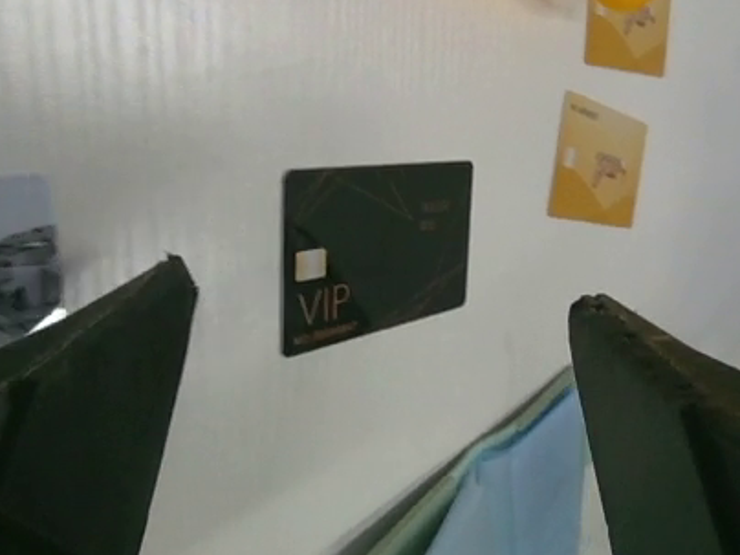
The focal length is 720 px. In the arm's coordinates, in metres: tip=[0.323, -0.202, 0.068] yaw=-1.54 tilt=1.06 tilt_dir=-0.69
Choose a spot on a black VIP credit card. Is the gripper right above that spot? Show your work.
Black VIP credit card: at (376, 235)
Spot straight below the gripper: (227, 273)
Gap right in the picture: about 0.054 m
Gap up in the picture: about 0.002 m
Picture right, in the arm's axes = (cos(yaw), sin(yaw)) = (cos(-1.54), sin(-1.54)) = (0.031, -1.000)
Picture up, in the arm's axes = (-sin(yaw), cos(yaw)) = (1.000, 0.031)
Move = gap right * picture right + gap up * picture up = 0.054 * (0.031, -1.000) + 0.002 * (1.000, 0.031) = (0.004, -0.054) m
New position = tip + move = (0.323, -0.202) + (0.004, -0.054) = (0.327, -0.256) m
Length of the move = sqrt(0.004^2 + (-0.054)^2) = 0.054 m
Lined up (within 0.02 m)? 0.054 >= 0.02, so no
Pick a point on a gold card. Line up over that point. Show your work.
Gold card: at (603, 140)
Spot straight below the gripper: (227, 273)
Gap right in the picture: about 0.203 m
Gap up in the picture: about 0.027 m
Picture right, in the arm's axes = (cos(yaw), sin(yaw)) = (cos(-1.54), sin(-1.54)) = (0.031, -1.000)
Picture up, in the arm's axes = (-sin(yaw), cos(yaw)) = (1.000, 0.031)
Move = gap right * picture right + gap up * picture up = 0.203 * (0.031, -1.000) + 0.027 * (1.000, 0.031) = (0.033, -0.202) m
New position = tip + move = (0.323, -0.202) + (0.033, -0.202) = (0.356, -0.404) m
Length of the move = sqrt(0.033^2 + (-0.202)^2) = 0.205 m
Lined up before moving (within 0.02 m)? 0.205 >= 0.02, so no
